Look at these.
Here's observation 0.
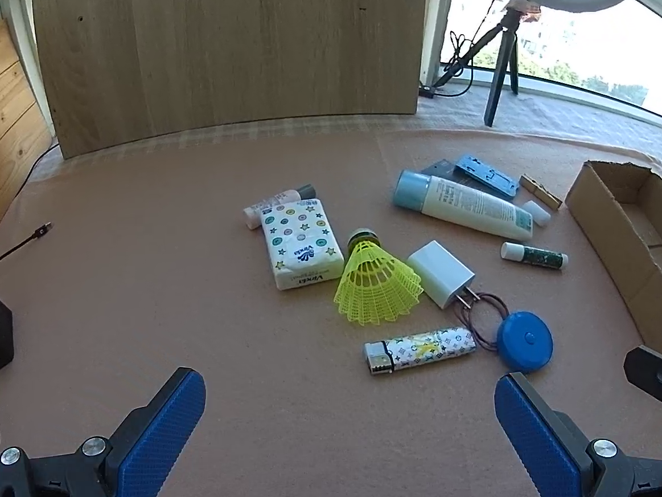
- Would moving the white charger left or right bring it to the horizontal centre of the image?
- left
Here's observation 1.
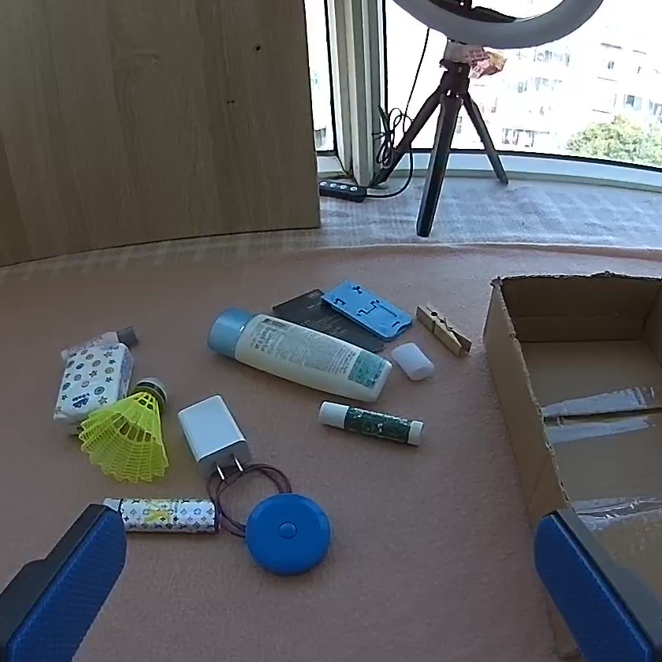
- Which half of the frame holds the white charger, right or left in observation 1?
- left
